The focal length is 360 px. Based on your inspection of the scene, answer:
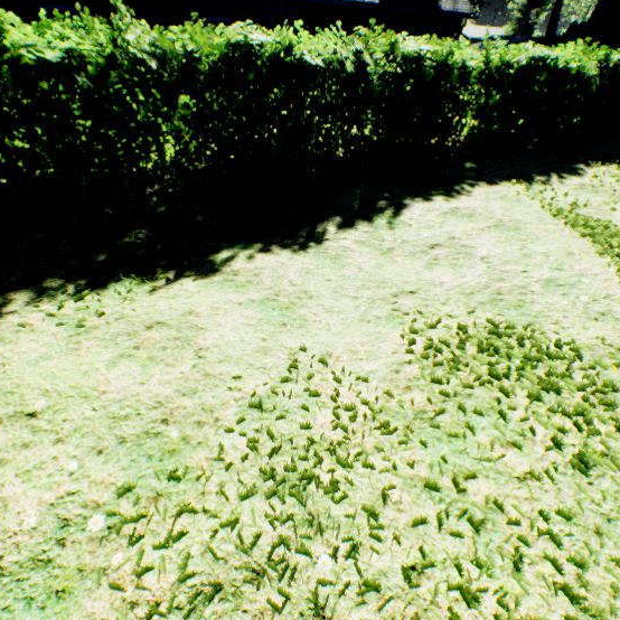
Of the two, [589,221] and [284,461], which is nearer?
[284,461]

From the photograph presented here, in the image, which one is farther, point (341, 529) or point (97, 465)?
point (97, 465)

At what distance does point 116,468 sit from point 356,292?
3.03m

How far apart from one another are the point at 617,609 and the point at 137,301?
14.8 ft

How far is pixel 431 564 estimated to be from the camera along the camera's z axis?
2.12 metres

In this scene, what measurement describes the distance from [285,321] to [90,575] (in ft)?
8.07

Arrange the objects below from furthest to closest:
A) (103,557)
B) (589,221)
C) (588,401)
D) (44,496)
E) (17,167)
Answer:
(589,221)
(17,167)
(588,401)
(44,496)
(103,557)

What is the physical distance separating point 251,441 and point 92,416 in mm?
1317

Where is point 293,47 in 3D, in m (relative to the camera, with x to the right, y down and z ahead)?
(-0.26, -4.24, 5.59)

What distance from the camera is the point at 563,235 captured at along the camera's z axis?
5553 mm

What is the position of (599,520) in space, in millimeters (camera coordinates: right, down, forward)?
(1874, 1361, 2403)

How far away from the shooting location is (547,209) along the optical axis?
6.18m

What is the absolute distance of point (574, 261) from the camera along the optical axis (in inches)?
193

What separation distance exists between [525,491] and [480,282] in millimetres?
2774

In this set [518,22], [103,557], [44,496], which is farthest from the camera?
[518,22]

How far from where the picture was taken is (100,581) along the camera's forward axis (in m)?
2.05

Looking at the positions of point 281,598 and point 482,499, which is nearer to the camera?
point 281,598

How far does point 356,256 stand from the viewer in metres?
5.17

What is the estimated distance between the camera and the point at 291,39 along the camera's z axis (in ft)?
18.3

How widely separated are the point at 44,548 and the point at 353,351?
8.63 feet

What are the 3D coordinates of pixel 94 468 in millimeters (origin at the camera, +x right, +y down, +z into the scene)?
(-1503, 1100, 2536)

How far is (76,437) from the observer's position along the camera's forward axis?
8.91 feet

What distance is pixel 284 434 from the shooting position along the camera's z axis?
275 centimetres
